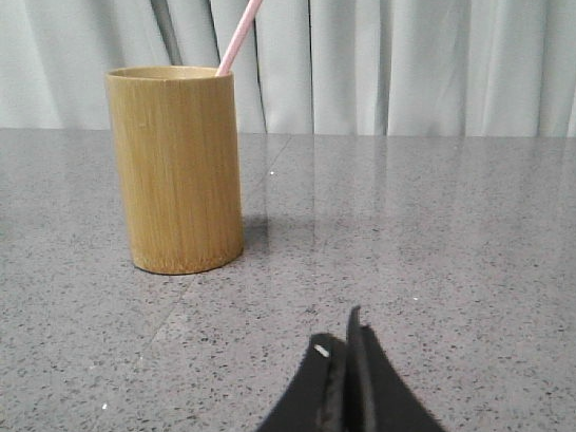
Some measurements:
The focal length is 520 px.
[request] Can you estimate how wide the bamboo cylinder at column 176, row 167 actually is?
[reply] 0.077 m
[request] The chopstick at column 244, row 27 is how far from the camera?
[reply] 0.349 m
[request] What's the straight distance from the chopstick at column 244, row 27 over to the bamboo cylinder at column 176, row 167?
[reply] 0.105 m
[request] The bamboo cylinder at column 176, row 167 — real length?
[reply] 0.151 m
